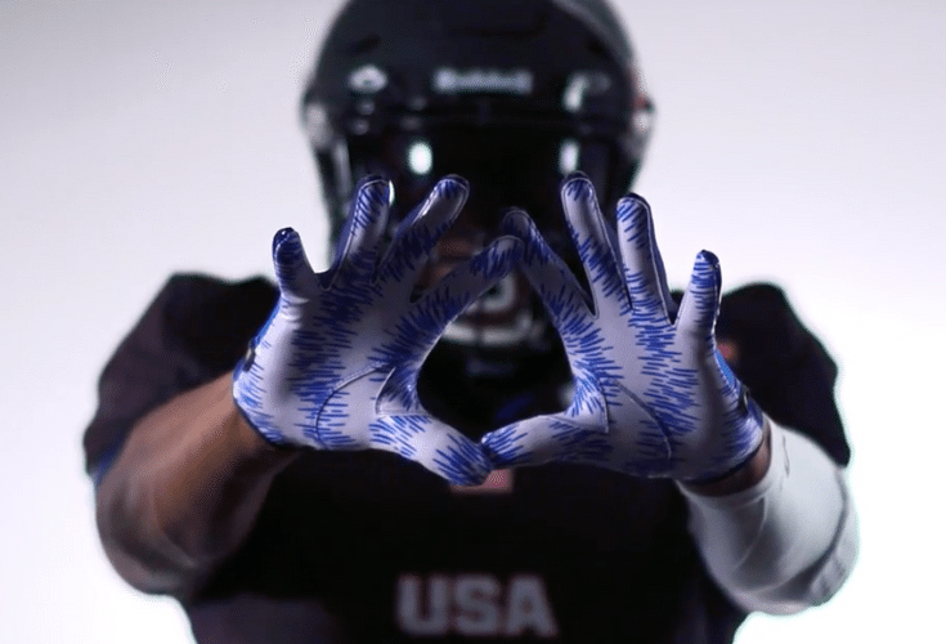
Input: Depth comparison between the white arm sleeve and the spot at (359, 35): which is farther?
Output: The spot at (359, 35).
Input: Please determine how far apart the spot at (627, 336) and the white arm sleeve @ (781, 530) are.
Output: 20.5 cm.
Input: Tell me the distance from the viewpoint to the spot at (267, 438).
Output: 103.5 cm.
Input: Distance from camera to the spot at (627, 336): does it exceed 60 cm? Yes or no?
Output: Yes.
